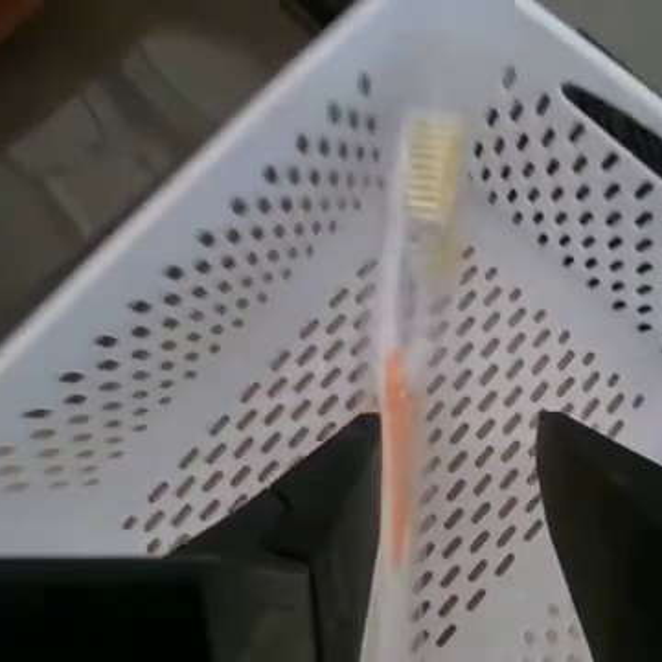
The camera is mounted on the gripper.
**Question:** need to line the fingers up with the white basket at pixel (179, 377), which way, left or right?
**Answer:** left

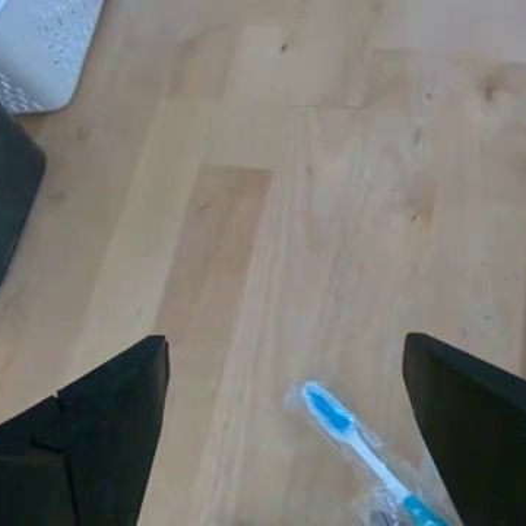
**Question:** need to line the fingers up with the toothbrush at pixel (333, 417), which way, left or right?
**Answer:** right

